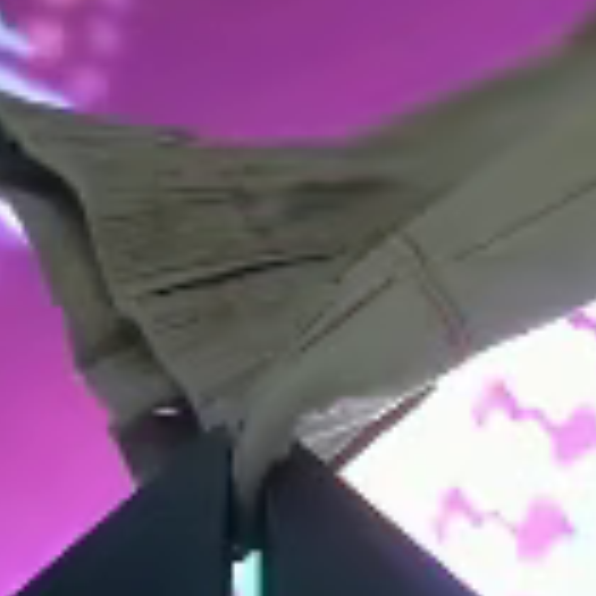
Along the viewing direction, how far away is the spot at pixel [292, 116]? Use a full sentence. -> The spot at pixel [292, 116] is at a depth of 54.1 centimetres.
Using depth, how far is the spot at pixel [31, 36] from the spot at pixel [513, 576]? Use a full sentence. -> The spot at pixel [31, 36] and the spot at pixel [513, 576] sit about 29.8 centimetres from each other.
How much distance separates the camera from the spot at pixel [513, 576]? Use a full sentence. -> In this image, the depth of the spot at pixel [513, 576] is roughly 47.4 centimetres.
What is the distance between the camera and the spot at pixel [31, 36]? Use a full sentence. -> The z-distance from the camera to the spot at pixel [31, 36] is 57.9 centimetres.
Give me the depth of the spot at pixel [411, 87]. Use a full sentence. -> From where the picture was taken, the spot at pixel [411, 87] is about 53.4 centimetres away.
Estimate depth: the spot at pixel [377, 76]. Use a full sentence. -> From where the picture was taken, the spot at pixel [377, 76] is about 53.9 centimetres away.
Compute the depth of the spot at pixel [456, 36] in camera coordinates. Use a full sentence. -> The spot at pixel [456, 36] has a depth from the camera of 53.7 centimetres.
